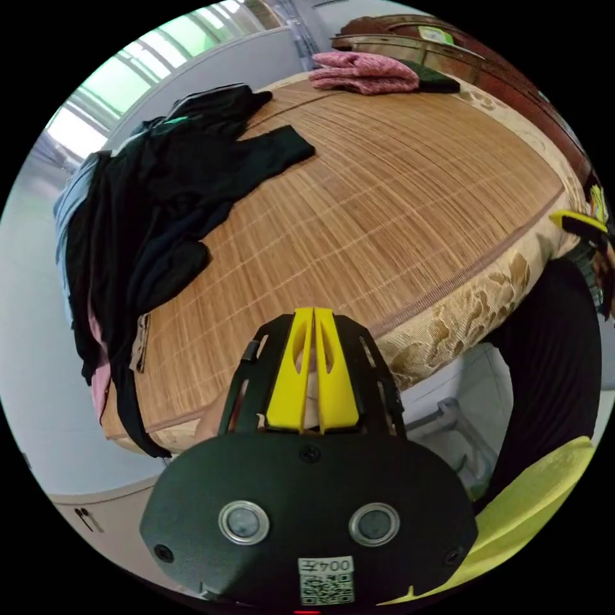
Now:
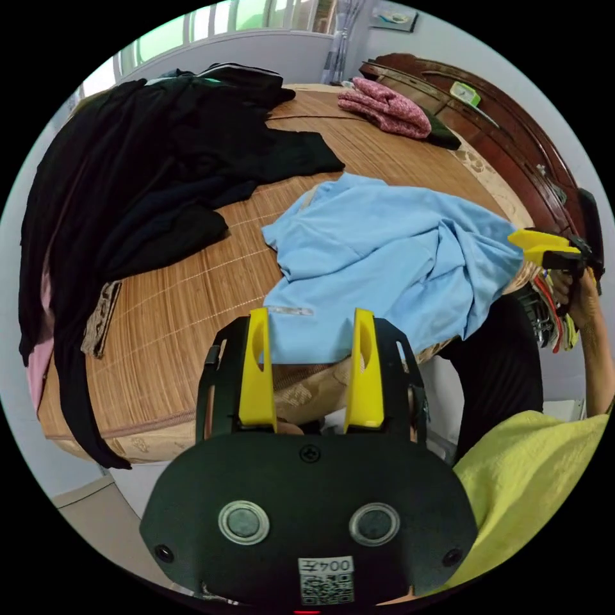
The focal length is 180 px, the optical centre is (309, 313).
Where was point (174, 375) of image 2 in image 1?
[183, 383]
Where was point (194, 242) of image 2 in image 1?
[186, 274]
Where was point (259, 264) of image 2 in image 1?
[233, 282]
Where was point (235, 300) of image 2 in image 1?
[217, 319]
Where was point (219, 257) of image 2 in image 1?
[205, 283]
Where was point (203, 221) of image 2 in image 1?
[189, 256]
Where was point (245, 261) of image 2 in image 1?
[223, 281]
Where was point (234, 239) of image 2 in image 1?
[215, 263]
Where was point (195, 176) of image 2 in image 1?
[179, 216]
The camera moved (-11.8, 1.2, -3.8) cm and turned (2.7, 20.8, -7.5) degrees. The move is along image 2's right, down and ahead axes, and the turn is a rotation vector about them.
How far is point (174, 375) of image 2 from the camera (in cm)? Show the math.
Same point in image 1: (183, 383)
Lens distortion: too large to triangulate
Depth ≈ 17.9 cm
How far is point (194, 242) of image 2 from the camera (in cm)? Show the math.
Same point in image 1: (186, 274)
Lens distortion: too large to triangulate
Depth ≈ 21.4 cm
